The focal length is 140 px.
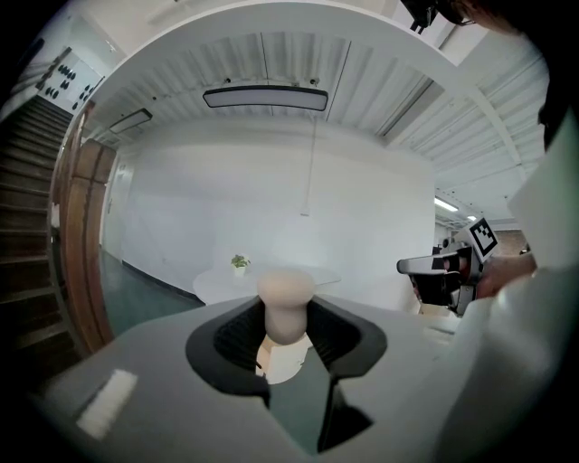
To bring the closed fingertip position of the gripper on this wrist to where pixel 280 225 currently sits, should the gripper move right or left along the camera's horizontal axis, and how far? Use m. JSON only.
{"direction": "left", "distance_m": 0.076}

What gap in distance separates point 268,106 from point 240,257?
185.3cm

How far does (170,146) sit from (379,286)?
11.703 ft

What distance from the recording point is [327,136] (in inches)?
59.62

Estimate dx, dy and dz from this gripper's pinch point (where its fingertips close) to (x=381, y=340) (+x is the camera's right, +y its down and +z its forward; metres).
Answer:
(0.034, -0.004, -0.067)

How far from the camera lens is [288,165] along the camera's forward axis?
58.98 inches

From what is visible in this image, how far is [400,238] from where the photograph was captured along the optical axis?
145.0cm

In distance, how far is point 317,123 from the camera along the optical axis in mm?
1525

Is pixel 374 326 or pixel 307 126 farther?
pixel 307 126

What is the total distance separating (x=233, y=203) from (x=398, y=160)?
2299mm

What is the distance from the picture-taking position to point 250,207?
1480 millimetres

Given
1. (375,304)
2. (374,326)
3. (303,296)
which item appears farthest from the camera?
(375,304)

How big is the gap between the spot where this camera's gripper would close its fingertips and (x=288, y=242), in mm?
1350

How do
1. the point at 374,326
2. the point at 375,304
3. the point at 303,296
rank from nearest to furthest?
1. the point at 374,326
2. the point at 303,296
3. the point at 375,304

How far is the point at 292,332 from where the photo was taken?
9.4cm

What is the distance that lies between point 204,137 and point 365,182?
7.308ft

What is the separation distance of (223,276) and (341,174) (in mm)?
1568

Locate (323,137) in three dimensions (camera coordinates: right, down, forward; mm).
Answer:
(474, -1174, 1514)

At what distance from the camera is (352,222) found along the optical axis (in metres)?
1.461

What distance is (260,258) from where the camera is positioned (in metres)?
1.452

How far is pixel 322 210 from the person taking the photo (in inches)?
57.87

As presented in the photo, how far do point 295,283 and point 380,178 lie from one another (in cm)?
195.6

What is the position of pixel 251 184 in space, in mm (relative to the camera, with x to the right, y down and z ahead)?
(-402, -516, 1493)

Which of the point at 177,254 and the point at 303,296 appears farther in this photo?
the point at 177,254

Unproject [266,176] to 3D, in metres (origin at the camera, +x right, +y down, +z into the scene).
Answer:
(-0.226, -0.598, 1.495)

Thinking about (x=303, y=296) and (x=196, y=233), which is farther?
(x=196, y=233)

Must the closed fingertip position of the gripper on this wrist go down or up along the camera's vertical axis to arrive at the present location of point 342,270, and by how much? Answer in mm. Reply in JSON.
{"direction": "down", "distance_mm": 421}
